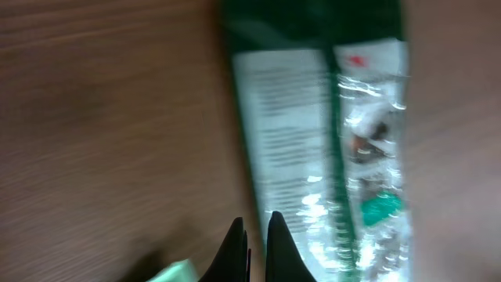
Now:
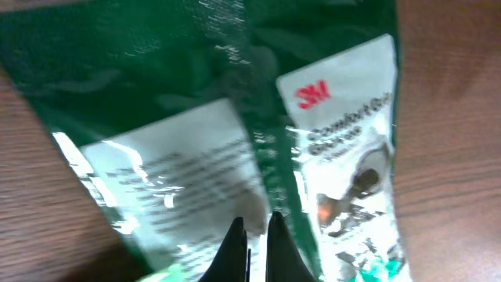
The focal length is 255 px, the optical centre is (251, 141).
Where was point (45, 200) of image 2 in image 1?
[84, 247]
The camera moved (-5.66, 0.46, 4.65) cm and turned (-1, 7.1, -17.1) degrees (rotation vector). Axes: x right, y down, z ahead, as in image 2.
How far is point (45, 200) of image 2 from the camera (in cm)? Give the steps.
In image 1: (84, 247)
Lens distortion: small
Without the rotation = (84, 247) rotated by (1, -7.1, 17.1) degrees = (9, 189)
Parallax in x = 9 − 45 = -36 px
Pixels from centre = 9 − 251 = -242 px
Depth = (focal length × move right − pixels from centre × move ahead) / parallax = (255 × (-5.66) − (-242) × 4.65) / (-36) = (-1443.3 − (-1125.3)) / (-36) = -318 / (-36) = 8.8 cm
